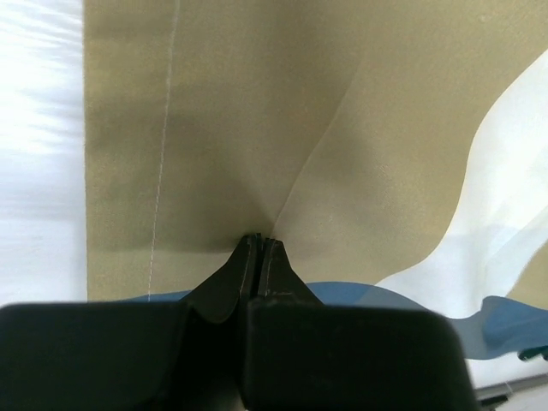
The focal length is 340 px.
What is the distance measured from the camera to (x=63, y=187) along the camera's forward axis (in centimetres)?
10.6

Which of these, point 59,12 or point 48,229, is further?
point 48,229

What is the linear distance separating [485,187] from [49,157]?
18.8cm

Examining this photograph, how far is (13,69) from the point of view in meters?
0.082

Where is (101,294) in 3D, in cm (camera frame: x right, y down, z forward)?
(-7.3, 3.7, 14.1)

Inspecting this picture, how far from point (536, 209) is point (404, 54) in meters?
0.149

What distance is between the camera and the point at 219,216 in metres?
0.134

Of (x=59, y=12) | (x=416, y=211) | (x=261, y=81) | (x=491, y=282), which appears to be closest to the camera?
(x=59, y=12)

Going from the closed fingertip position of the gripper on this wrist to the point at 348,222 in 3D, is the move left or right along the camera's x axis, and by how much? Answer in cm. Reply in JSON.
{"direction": "right", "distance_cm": 4.0}

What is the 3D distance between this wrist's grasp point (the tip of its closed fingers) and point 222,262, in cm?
1.8

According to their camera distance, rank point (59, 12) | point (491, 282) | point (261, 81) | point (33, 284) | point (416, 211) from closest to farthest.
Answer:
point (59, 12), point (261, 81), point (33, 284), point (416, 211), point (491, 282)

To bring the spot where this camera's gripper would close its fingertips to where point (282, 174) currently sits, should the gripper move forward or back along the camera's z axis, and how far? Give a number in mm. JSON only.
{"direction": "back", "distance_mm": 20}

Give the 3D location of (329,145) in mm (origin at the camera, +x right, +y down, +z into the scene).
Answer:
(21, -24, 127)

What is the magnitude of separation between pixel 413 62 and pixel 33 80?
0.375ft

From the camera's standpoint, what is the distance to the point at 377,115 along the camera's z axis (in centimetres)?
12.4

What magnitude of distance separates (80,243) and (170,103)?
0.208ft

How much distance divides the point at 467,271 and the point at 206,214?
18.4 cm

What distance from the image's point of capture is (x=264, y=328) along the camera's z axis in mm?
33

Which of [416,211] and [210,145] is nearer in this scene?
[210,145]

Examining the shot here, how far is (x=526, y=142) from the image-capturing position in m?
0.156

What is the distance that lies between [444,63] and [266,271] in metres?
0.095

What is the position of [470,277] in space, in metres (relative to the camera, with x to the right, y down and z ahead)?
(0.134, 0.047, 0.228)

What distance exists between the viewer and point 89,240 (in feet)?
0.401

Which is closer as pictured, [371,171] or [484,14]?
[484,14]

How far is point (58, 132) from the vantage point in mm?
94

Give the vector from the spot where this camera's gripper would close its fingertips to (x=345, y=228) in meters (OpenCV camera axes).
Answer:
(0.040, -0.007, 0.009)

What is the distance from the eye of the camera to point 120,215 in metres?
0.120
